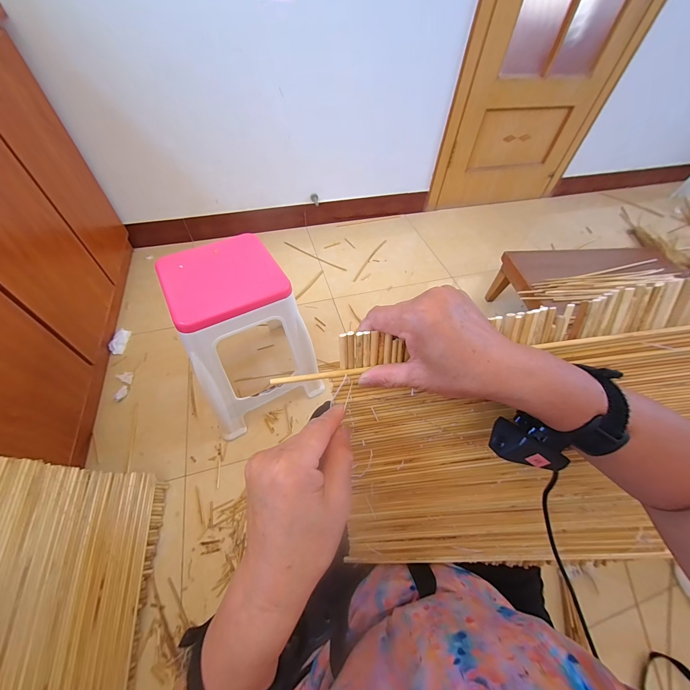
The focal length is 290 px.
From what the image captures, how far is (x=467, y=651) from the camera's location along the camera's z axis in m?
0.26

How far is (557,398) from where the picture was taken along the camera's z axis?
20.4 centimetres

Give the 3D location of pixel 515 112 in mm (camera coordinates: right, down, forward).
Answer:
(834, -1136, 1422)

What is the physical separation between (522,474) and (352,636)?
28.3 centimetres

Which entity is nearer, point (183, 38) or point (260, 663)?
point (260, 663)

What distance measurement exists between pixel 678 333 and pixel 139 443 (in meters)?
1.13

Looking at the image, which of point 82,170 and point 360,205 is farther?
point 360,205

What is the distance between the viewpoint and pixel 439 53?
1187mm

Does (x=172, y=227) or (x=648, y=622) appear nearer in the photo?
(x=648, y=622)

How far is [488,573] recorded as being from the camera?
466 millimetres

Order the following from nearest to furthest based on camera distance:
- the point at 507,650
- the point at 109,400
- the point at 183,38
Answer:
the point at 507,650 < the point at 109,400 < the point at 183,38

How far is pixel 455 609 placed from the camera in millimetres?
313

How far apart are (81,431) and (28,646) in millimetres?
484

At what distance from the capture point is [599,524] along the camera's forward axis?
387 millimetres

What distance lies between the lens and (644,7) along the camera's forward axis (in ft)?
3.83

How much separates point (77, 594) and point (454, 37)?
78.88 inches

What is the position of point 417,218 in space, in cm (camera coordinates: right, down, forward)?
(41.7, -73.2, 168.3)

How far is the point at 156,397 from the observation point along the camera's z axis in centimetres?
95.5

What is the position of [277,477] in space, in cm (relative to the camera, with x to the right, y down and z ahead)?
(-4.2, 8.4, 18.3)

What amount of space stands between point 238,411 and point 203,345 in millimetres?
264

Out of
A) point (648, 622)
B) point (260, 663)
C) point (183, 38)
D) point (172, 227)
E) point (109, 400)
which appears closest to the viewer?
point (260, 663)

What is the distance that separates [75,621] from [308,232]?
152.2 cm

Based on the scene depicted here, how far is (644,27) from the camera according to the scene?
3.995 ft
